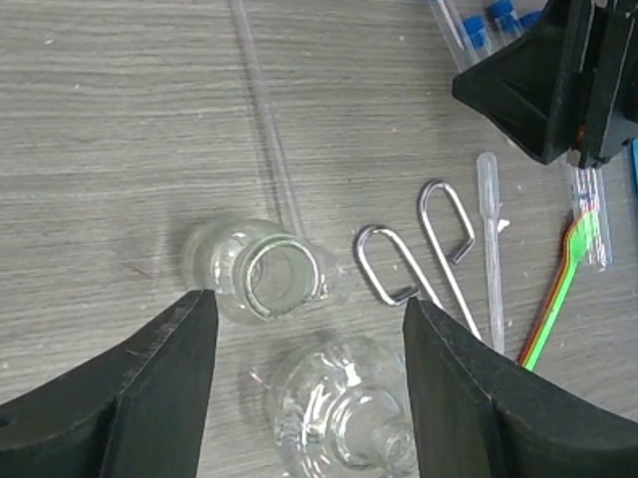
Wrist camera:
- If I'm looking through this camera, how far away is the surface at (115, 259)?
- Roughly 29.7 centimetres.
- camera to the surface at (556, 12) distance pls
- Roughly 27.2 centimetres.
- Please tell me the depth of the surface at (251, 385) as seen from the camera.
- Roughly 32.8 centimetres.
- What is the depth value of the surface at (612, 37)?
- Roughly 25.0 centimetres.
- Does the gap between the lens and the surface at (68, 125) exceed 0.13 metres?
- Yep.
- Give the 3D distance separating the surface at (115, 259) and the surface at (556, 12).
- Roughly 22.7 centimetres.
